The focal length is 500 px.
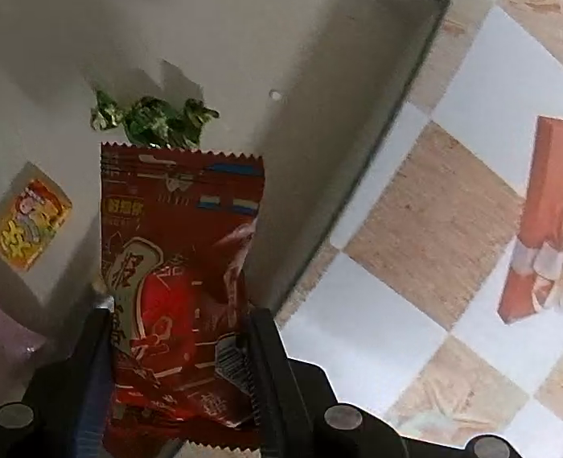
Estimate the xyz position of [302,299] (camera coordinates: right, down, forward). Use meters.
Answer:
(0.009, 0.029, 0.204)

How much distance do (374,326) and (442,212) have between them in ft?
0.181

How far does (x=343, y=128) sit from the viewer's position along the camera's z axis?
194mm

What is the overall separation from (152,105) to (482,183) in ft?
0.461

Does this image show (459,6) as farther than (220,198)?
Yes

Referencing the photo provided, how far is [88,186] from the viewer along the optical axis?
0.188 meters

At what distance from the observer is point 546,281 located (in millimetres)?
211

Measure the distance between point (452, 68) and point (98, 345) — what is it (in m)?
0.178

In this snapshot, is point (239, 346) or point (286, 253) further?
point (286, 253)

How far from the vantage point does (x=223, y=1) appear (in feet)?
0.605

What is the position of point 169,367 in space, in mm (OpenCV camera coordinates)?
(-23, 30, 102)

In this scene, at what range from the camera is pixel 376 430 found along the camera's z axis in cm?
7.5

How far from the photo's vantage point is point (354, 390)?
0.210 m

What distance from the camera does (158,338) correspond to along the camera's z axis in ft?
0.336

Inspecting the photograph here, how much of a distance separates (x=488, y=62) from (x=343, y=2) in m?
0.070

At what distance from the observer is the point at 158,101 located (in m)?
0.175

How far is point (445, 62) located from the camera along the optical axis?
0.649 feet

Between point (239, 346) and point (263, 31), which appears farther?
point (263, 31)

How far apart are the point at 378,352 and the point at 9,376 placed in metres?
0.163

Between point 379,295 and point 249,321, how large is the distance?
0.107m

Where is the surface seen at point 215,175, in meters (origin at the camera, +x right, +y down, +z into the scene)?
(-0.013, -0.011, 0.101)
